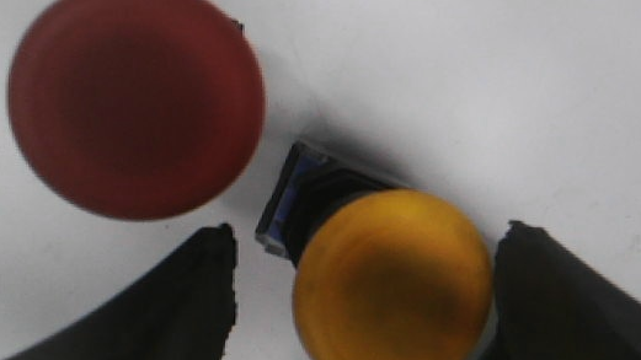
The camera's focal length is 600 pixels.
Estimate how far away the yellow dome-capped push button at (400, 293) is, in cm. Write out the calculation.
True span: about 3.7 cm
Opposite edges: (298, 268), (486, 315)
Apparent span = sqrt((486 - 298)^2 + (315 - 268)^2) = 194 px
Distance from the camera = focal length * true span / apparent span = 600 * 3.7 / 194 = 11.4 cm
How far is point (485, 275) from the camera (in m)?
0.115
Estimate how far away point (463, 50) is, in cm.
18.8
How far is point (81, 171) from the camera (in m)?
0.095
